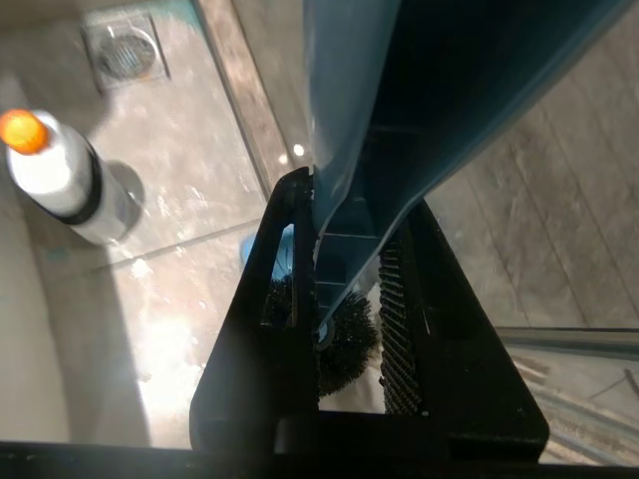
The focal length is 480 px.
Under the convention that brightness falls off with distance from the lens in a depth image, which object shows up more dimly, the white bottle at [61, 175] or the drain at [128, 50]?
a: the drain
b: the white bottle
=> a
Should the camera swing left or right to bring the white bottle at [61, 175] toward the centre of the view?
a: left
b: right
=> a
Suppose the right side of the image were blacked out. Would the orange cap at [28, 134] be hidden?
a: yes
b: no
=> b
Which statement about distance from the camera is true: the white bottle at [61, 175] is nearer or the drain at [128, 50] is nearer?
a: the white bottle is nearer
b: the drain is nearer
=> a
